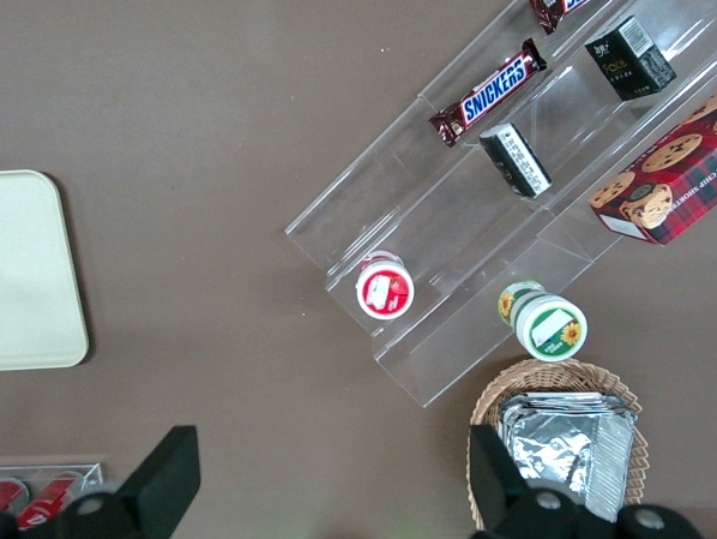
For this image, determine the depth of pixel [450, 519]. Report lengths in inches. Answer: About 27.3 inches from the camera.
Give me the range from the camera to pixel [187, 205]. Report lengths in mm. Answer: I'd estimate 594 millimetres.
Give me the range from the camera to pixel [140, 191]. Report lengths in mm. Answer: 591 millimetres, roughly.
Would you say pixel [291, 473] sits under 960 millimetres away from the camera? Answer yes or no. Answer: Yes
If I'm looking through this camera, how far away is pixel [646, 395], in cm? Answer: The camera is 65.3 centimetres from pixel [646, 395].
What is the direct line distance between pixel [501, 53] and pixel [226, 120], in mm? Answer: 330 millimetres
